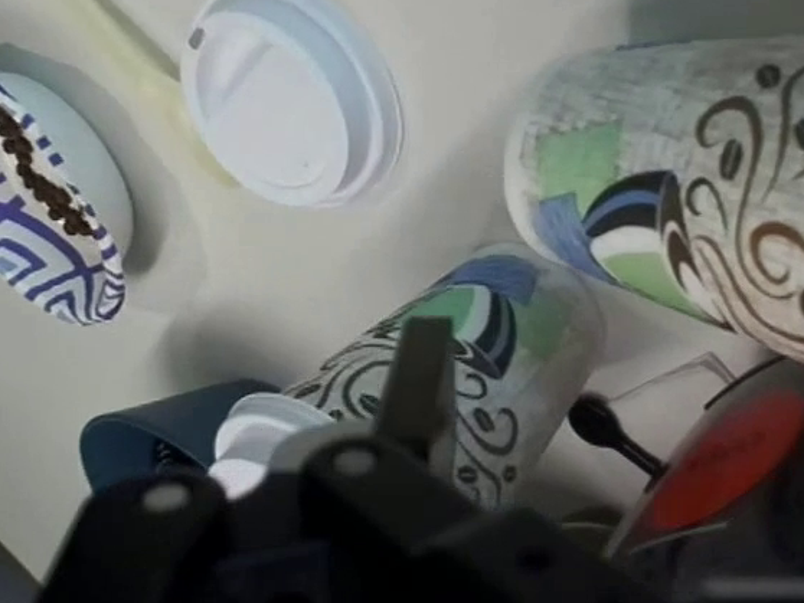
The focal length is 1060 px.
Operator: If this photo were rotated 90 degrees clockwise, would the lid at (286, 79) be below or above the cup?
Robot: Above
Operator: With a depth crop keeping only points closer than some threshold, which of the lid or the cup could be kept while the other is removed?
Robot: The cup
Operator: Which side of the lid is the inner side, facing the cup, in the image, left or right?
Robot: Right
